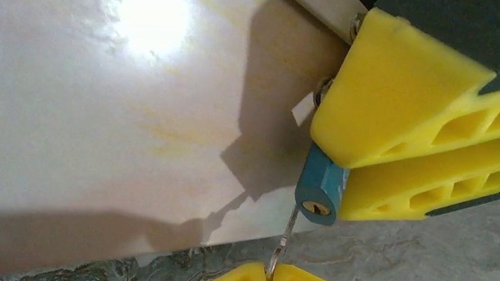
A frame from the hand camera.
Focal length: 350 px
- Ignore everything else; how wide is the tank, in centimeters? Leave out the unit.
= Not in view
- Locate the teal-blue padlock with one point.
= <321, 192>
